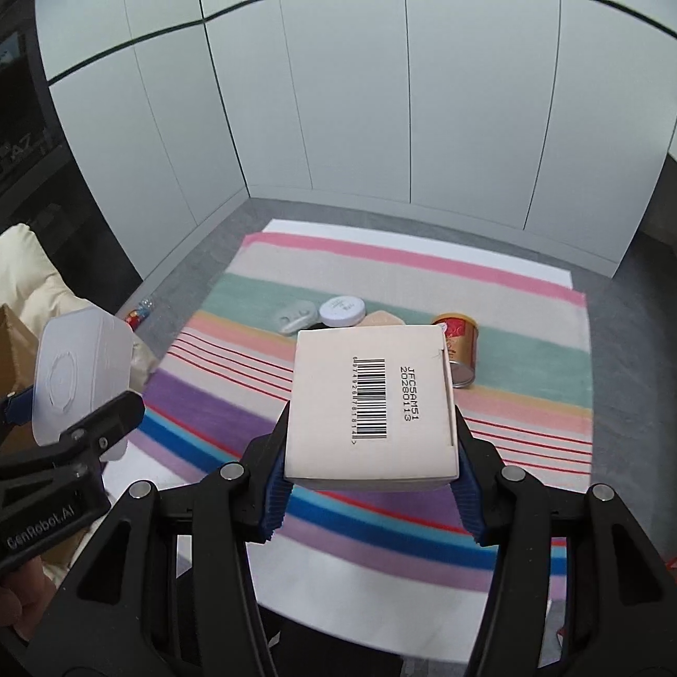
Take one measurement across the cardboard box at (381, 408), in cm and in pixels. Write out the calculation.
Physical size: about 4.9 cm
Edge pixels: (290, 408), (453, 408)
Apparent size = 453 - 290 = 163 px
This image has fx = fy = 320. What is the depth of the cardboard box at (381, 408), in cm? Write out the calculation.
Distance from the camera = focal length * physical size / apparent size = 320 * 4.9 / 163 = 9.6 cm
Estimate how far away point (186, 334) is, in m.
0.409
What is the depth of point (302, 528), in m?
0.260
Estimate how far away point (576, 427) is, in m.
0.294
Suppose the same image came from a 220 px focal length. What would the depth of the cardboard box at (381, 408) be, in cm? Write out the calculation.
Distance from the camera = focal length * physical size / apparent size = 220 * 4.9 / 163 = 6.6 cm
